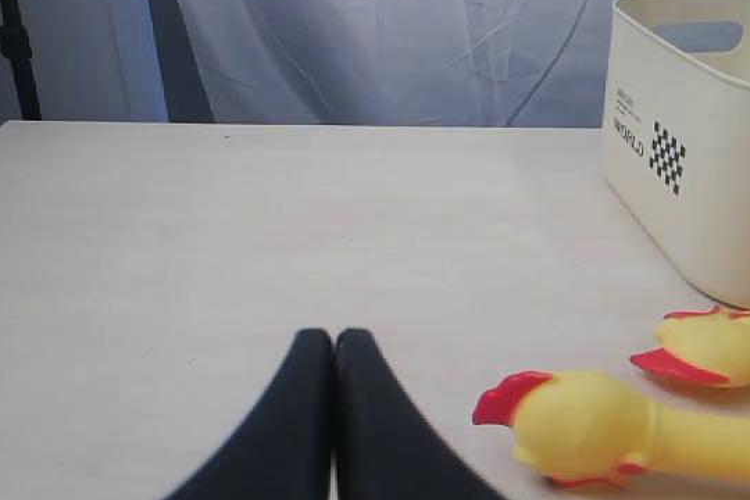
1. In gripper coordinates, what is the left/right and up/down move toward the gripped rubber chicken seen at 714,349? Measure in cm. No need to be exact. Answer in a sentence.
To line the gripper up with the gripped rubber chicken seen at 714,349 in its own frame, it should move 19 centimetres to the right and 12 centimetres down.
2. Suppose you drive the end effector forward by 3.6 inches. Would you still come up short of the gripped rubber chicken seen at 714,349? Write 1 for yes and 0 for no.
1
